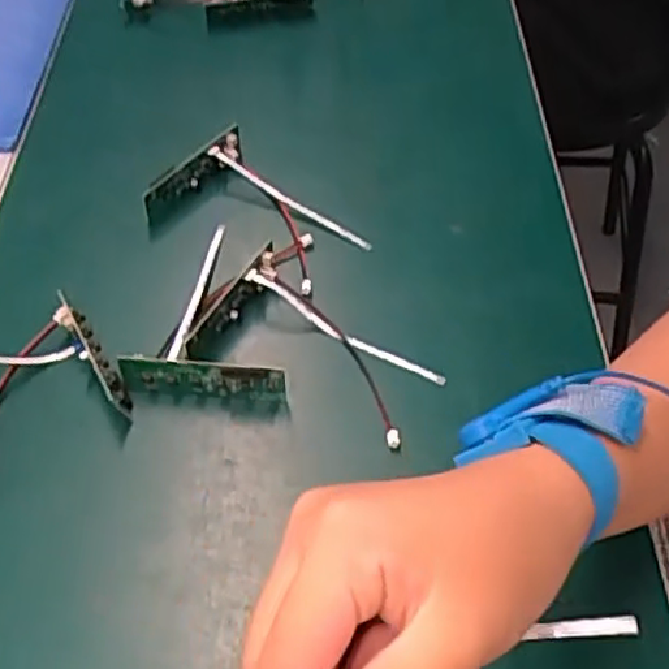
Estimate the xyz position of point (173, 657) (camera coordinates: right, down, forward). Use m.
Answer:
(-0.065, 0.131, 0.341)

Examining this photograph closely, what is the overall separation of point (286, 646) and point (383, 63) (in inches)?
19.44

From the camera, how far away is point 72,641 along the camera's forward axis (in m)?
0.343

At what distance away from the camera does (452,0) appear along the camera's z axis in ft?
2.277

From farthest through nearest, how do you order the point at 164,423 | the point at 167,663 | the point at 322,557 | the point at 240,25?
the point at 240,25, the point at 164,423, the point at 167,663, the point at 322,557

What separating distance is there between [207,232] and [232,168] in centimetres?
4.6

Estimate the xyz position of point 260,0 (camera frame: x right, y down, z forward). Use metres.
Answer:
(-0.056, -0.254, 0.644)

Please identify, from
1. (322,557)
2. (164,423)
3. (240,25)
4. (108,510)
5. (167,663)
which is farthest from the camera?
(240,25)

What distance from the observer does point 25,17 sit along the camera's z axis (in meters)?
0.629

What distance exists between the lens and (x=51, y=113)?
0.572 m

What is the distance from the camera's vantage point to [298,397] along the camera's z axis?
0.419 metres

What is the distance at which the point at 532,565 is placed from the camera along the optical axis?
0.236m

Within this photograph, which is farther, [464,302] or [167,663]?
[464,302]

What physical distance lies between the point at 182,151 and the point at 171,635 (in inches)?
12.28

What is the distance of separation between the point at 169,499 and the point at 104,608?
55 millimetres

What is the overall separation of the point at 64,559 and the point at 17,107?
0.355 metres

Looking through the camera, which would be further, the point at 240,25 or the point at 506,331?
the point at 240,25

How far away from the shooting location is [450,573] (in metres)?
0.221

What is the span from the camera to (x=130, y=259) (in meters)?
0.508

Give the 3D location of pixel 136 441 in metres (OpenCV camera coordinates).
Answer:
(-0.097, 0.052, 0.408)

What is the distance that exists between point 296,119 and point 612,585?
1.172 ft

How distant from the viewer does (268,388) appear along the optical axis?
1.350 feet

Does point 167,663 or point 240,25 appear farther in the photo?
point 240,25
